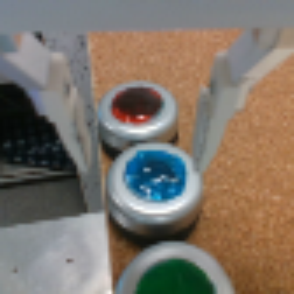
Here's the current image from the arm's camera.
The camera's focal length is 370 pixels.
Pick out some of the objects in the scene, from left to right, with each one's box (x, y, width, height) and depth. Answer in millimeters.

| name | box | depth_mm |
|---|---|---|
| silver metal plate | [0, 214, 112, 80] | 730 |
| black keyboard | [0, 116, 74, 56] | 1947 |
| red push button | [112, 88, 49, 34] | 297 |
| blue push button | [122, 150, 64, 53] | 246 |
| green push button | [136, 259, 81, 35] | 207 |

